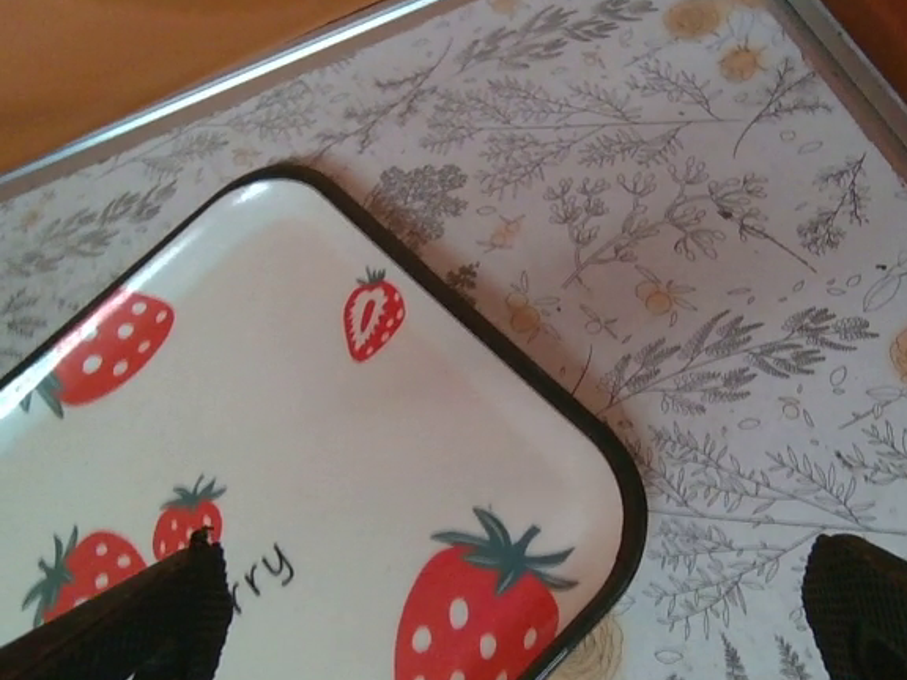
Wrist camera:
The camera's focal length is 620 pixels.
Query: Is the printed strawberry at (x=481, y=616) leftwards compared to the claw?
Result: yes
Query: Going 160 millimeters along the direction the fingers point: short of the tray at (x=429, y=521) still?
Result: no
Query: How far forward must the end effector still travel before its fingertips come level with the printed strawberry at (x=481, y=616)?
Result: 87 millimeters
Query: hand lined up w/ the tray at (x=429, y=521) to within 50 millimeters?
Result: no
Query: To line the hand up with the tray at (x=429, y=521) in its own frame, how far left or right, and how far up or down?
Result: left: 33 millimeters / down: 91 millimeters
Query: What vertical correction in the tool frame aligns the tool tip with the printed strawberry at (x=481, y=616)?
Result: down: 111 millimeters
